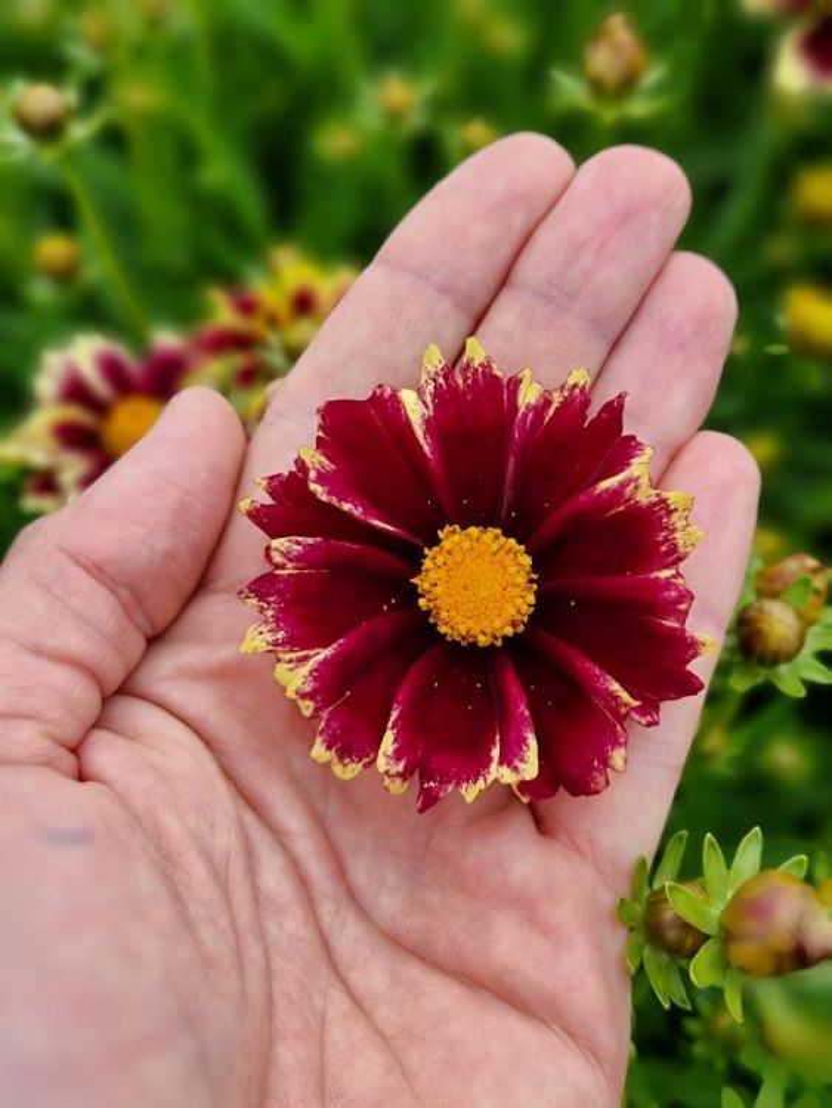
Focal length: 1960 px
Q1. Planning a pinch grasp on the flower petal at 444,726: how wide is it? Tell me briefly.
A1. The width across the flower petal at 444,726 works out to 1.4 centimetres.

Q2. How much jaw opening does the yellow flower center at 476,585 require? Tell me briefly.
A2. The real width of the yellow flower center at 476,585 is roughly 1.5 centimetres.

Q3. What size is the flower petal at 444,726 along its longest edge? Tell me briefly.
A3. Lengthwise, the flower petal at 444,726 comes in at around 2.1 centimetres.

